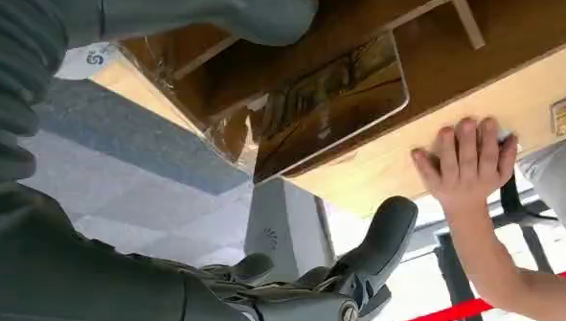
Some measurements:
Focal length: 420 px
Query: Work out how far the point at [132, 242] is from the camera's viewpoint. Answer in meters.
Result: 2.569 m
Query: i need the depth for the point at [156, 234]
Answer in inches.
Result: 99.2 in
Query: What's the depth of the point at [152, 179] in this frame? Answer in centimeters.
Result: 197.2 cm
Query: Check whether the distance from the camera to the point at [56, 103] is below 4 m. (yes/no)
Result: yes
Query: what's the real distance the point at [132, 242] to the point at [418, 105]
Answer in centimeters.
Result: 265.0 cm
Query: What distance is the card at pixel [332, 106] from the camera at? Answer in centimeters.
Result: 13.3 cm
